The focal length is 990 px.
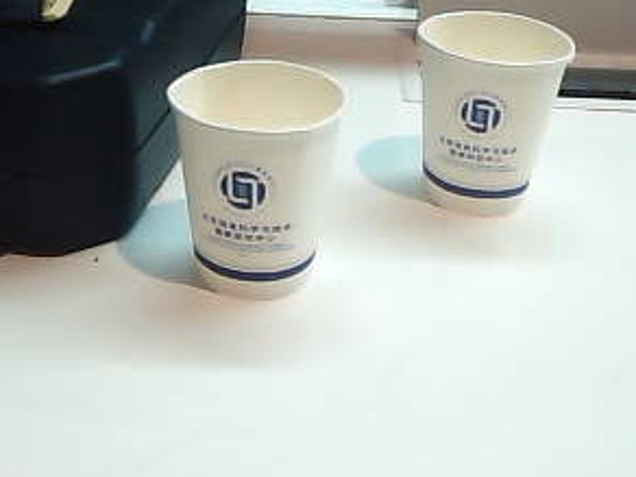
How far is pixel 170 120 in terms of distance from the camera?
1.627 ft

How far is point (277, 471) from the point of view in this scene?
0.35 m

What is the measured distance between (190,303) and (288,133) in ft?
0.30

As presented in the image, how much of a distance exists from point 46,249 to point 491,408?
0.687ft

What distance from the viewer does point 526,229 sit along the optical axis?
0.49 meters

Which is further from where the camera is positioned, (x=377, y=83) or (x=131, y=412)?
(x=377, y=83)

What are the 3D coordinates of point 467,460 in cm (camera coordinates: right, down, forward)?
(5.2, 7.7, 35.6)

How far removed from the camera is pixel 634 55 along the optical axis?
705mm

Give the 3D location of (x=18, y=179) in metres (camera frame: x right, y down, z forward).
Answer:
(-0.131, -0.026, 0.428)

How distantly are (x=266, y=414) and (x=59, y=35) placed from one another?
200 millimetres

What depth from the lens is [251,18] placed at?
0.74 m

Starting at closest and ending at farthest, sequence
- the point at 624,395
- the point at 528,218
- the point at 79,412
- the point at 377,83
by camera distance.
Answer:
the point at 79,412, the point at 624,395, the point at 528,218, the point at 377,83

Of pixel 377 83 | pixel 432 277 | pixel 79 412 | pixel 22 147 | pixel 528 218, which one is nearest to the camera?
pixel 79 412

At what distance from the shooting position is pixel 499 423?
37.2 centimetres

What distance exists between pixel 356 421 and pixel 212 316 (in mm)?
83

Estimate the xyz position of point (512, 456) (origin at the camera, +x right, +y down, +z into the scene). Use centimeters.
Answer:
(6.8, 7.6, 35.9)

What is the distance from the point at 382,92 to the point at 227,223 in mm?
250

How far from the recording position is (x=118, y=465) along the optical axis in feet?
1.13

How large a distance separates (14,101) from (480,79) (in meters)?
0.21

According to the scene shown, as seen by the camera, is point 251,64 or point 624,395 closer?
point 624,395

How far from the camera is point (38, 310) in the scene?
41.7 cm

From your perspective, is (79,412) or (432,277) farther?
(432,277)

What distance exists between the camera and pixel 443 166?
1.620 ft
